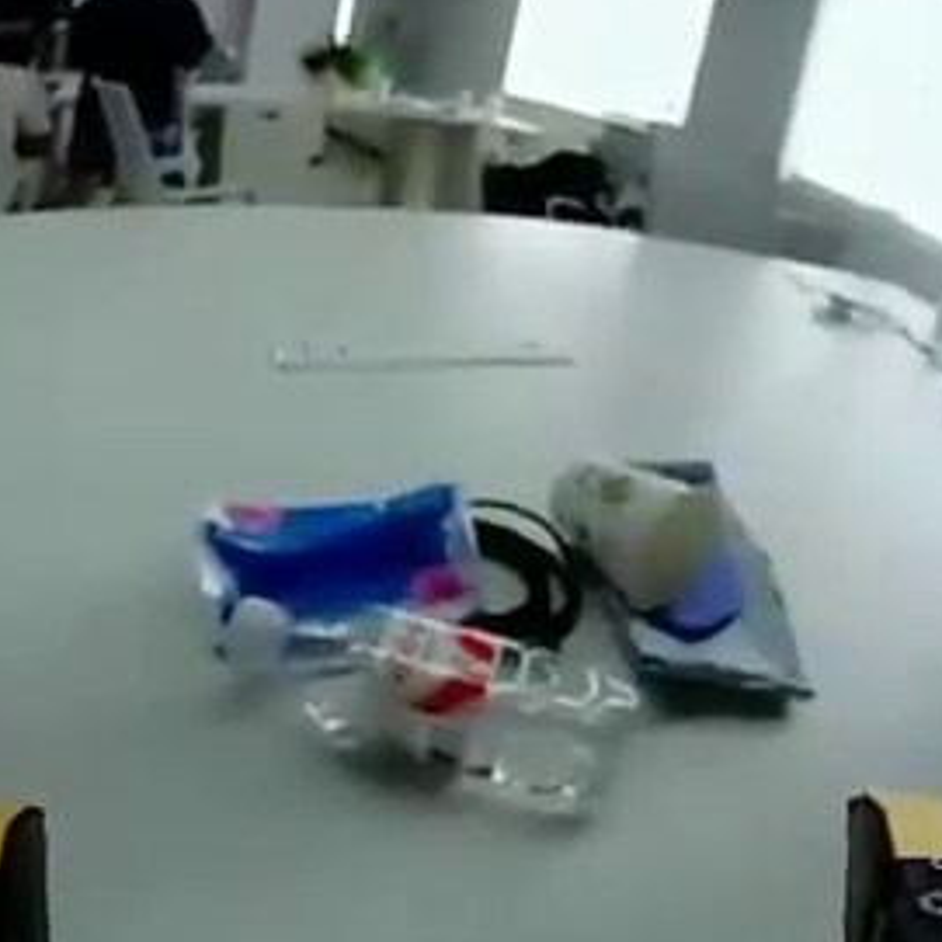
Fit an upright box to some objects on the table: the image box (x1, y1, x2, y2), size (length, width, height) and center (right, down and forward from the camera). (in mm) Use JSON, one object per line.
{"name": "clear plastic bottle", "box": [219, 601, 640, 813], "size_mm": [173, 54, 56], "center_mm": [-22, 94, 304]}

